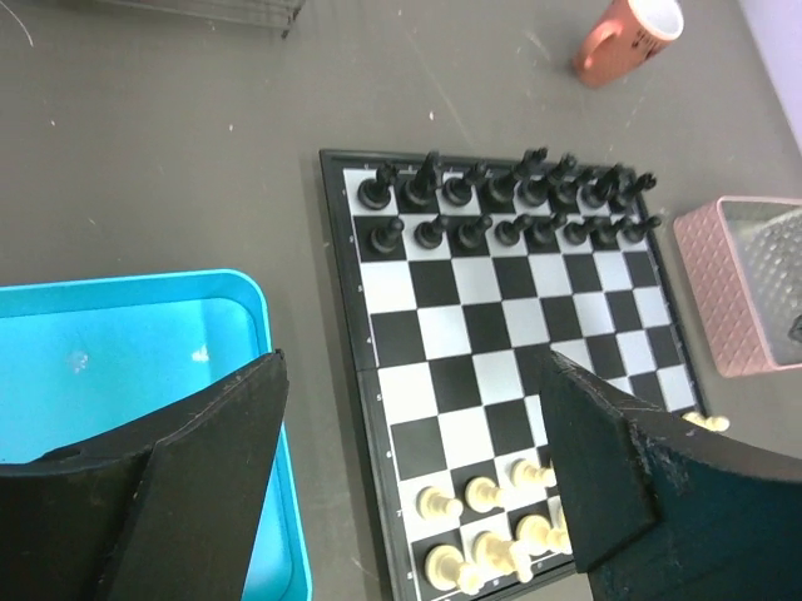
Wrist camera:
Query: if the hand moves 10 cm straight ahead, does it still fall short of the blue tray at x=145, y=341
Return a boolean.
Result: False
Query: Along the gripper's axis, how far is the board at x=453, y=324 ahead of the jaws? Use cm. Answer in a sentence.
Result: The forward distance from the fingertips along the tool axis to the board at x=453, y=324 is 12.9 cm.
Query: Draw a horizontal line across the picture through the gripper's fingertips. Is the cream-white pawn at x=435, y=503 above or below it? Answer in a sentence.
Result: The cream-white pawn at x=435, y=503 appears below the gripper's fingertips in the picture.
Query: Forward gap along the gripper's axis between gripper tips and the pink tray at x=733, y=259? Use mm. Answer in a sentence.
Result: Along the tool axis, the pink tray at x=733, y=259 sits beyond the tool tip by 239 mm.
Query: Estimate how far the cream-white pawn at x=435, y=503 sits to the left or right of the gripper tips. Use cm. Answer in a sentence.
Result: I need to move sideways to line up with the cream-white pawn at x=435, y=503, and the move is 1.6 cm to the right.
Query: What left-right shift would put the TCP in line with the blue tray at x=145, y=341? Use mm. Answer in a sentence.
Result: The left-right offset of the blue tray at x=145, y=341 with respect to the end effector is 154 mm to the left.
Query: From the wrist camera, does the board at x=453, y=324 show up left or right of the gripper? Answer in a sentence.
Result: To line up with the board at x=453, y=324, the gripper must shift right.
